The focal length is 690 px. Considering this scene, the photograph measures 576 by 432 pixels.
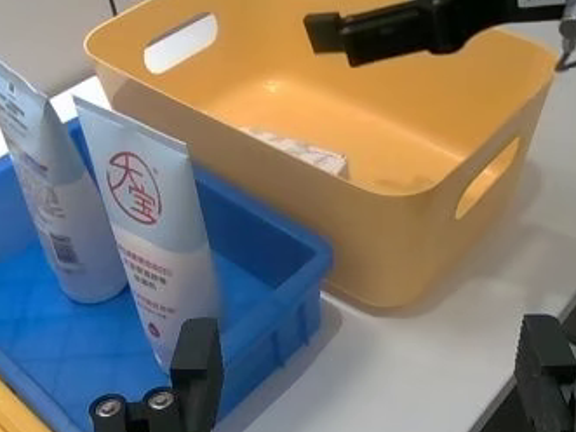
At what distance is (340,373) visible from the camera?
413 mm

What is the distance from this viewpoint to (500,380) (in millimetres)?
400

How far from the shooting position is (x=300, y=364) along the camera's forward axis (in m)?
0.422

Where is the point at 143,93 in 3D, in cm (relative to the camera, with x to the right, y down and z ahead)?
(-8.7, -7.4, 43.2)

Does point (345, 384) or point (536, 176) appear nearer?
point (345, 384)

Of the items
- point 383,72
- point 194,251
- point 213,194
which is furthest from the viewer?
point 383,72

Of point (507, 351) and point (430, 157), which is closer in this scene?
point (507, 351)

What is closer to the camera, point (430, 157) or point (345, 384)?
point (345, 384)

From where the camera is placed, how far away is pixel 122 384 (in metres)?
0.413

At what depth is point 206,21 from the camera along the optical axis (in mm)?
762

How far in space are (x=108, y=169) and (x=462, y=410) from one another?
23.6 cm

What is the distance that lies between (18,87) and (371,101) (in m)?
0.290

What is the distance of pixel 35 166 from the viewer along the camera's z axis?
385 millimetres

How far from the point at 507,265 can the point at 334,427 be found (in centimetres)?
17.5

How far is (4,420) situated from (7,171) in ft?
0.612

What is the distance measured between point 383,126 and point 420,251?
0.625 ft

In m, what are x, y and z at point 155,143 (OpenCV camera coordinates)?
(-0.057, -0.031, 0.305)

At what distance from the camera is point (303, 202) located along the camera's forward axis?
0.395 m

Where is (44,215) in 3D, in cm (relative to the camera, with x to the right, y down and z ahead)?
(-14.2, 0.0, 41.6)

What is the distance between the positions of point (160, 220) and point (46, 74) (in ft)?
1.321

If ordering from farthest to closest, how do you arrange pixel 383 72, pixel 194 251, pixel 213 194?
pixel 383 72 > pixel 213 194 > pixel 194 251

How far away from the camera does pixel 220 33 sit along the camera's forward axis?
0.564 metres

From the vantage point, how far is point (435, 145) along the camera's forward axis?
1.745 ft
